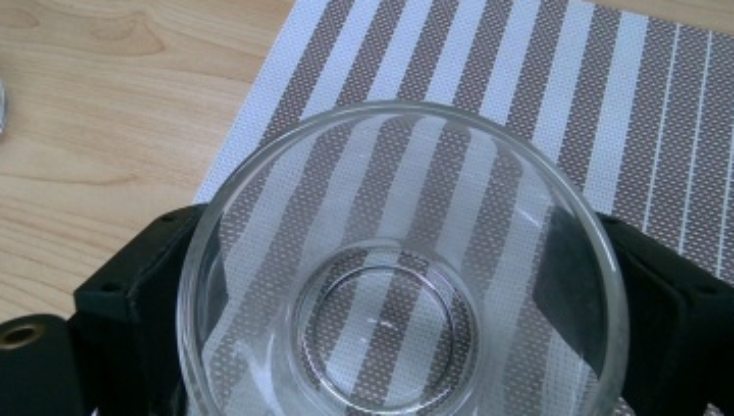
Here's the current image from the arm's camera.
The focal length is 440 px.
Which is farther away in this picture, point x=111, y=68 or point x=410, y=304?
Point x=111, y=68.
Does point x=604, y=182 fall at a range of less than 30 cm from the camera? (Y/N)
Y.
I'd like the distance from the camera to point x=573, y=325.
8.6 cm.
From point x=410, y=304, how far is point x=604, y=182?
8.9 cm.
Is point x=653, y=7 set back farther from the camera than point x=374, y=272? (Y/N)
Y.
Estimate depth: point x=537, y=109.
18.3 cm.
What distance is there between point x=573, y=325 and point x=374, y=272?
7.7 cm.
